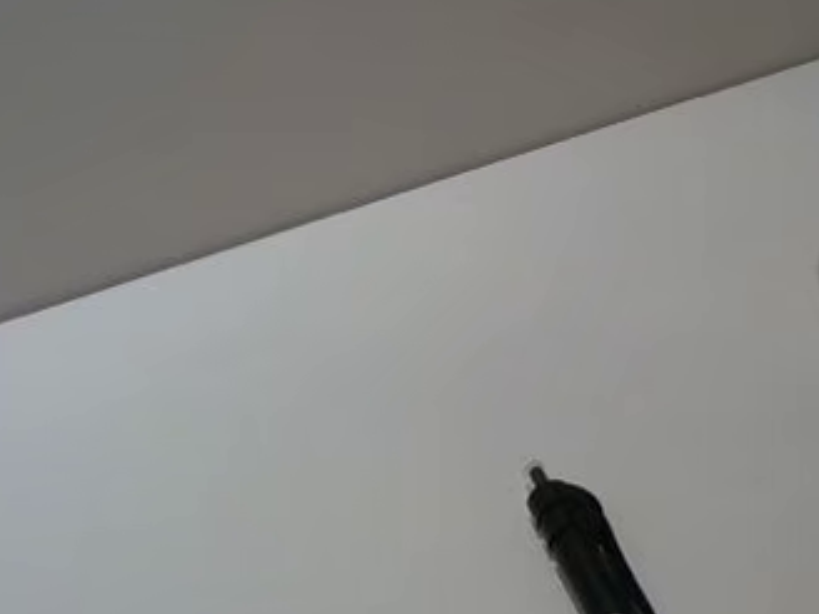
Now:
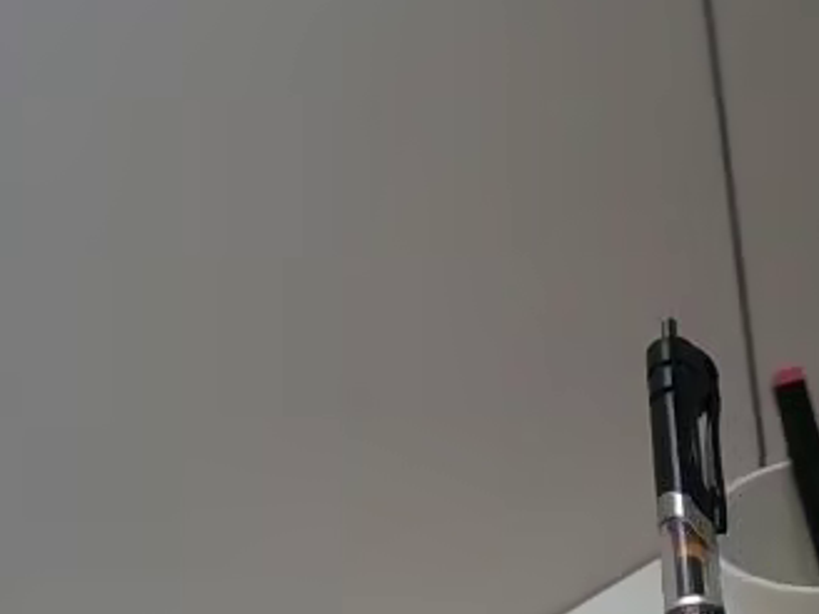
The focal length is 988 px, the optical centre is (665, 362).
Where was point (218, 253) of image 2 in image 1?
out of view
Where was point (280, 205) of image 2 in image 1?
out of view
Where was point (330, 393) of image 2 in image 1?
out of view
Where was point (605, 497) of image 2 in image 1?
out of view
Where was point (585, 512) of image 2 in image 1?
out of view
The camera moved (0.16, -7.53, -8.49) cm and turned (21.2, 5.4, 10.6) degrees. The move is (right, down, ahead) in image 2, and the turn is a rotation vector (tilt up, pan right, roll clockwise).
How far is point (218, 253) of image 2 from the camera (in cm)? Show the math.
Match in image 1: out of view, so can't triangulate
Depth ≈ 36.3 cm
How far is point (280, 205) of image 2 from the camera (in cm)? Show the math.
Match in image 1: out of view, so can't triangulate
Depth ≈ 37.5 cm
